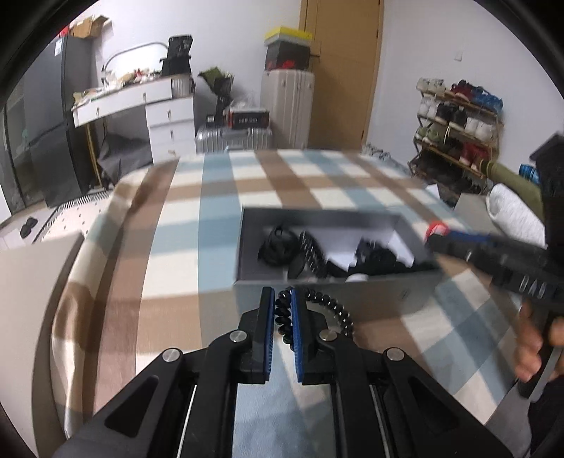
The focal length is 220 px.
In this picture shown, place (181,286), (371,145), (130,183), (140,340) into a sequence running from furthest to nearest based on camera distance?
(371,145)
(130,183)
(181,286)
(140,340)

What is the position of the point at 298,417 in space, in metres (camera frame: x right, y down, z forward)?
(0.012, 0.128, 0.119)

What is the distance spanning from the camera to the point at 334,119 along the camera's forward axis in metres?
1.89

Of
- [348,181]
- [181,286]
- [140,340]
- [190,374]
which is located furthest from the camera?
[348,181]

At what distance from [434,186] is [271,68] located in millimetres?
1376

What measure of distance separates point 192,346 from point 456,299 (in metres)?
0.30

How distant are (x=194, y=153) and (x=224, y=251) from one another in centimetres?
139.4

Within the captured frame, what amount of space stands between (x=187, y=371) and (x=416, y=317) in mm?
221

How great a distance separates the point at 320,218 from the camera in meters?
0.22

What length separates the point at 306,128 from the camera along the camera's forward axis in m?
1.43

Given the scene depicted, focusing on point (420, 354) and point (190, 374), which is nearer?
point (190, 374)

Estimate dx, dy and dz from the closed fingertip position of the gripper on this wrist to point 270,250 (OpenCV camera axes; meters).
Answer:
(-0.010, -0.026, 0.072)

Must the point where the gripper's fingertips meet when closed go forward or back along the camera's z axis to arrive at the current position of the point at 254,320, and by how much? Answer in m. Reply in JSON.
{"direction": "back", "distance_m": 0.040}

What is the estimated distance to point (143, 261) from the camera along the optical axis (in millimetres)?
220

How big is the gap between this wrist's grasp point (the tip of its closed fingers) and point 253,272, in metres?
0.08

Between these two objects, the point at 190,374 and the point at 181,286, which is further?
the point at 181,286

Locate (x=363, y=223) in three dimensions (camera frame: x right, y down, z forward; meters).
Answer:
(0.090, -0.019, 0.230)

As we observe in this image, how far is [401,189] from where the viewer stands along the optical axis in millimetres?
445

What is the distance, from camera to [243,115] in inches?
43.41

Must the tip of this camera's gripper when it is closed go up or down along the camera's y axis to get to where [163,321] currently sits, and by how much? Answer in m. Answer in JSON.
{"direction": "down", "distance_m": 0.039}

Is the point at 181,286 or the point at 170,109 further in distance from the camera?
the point at 170,109

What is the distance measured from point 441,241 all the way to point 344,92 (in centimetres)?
221.5

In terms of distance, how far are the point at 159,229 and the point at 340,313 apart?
257 millimetres

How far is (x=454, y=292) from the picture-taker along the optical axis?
21.6 centimetres

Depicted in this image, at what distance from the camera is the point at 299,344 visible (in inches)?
2.97

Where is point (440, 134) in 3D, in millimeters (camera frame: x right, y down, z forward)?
(1147, -769, 1114)

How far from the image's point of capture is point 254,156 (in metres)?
0.51
